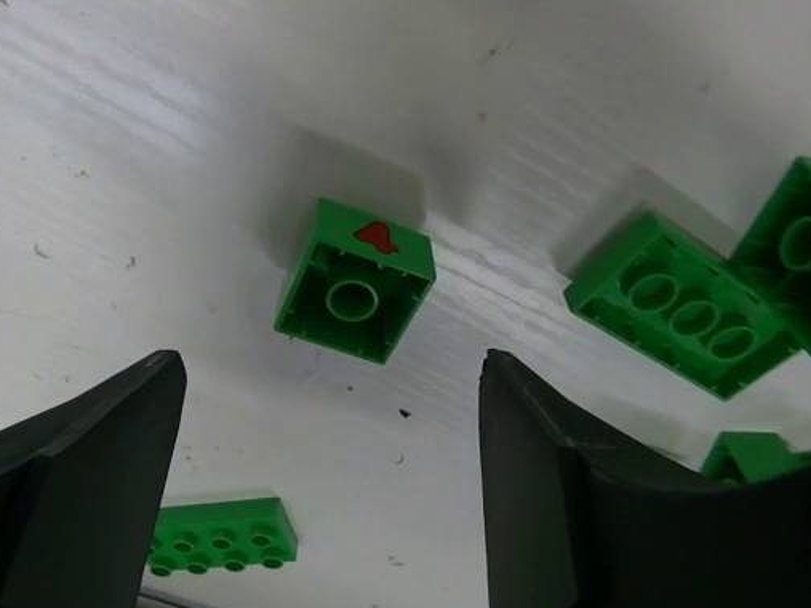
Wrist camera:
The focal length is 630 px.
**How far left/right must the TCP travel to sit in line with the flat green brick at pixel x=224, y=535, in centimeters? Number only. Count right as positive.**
-3.6

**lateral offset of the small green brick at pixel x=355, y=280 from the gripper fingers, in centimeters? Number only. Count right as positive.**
1.1

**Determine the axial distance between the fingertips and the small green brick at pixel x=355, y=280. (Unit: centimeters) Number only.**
1.8

